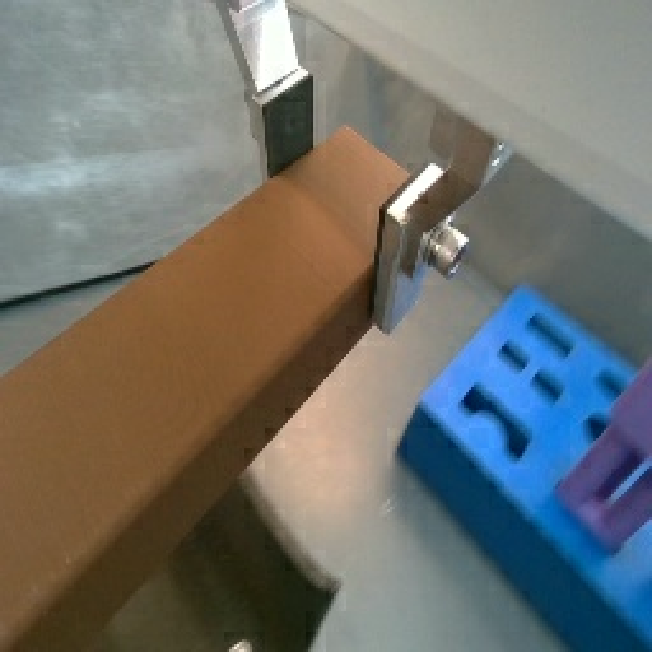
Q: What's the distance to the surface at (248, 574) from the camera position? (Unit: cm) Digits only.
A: 23.3
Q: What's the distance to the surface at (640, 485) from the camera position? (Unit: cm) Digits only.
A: 23.7
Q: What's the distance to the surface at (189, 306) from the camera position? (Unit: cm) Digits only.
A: 11.3
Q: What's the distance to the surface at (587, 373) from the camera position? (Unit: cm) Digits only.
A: 37.3
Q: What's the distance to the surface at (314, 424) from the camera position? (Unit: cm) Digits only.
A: 32.3
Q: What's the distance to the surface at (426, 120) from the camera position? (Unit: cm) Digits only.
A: 55.9
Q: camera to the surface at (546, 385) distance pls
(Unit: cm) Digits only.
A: 35.5
